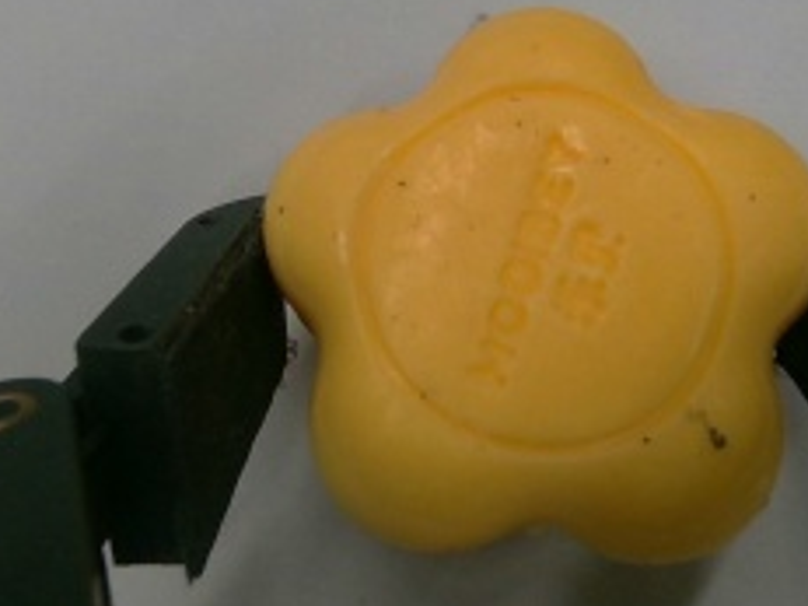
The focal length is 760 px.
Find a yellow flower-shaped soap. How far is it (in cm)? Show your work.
Position in the image: (550, 246)
Edges: (534, 522), (560, 11)
Size in the image = √((560 - 534)² + (522 - 11)²) = 512 px
Physical size ≈ 5.0 cm
Distance from the camera = focal length × physical size / size in the image = 760 × 5.0 / 512 = 7.4 cm
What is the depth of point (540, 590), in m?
0.108
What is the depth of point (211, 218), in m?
0.091
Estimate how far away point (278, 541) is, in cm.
11.1
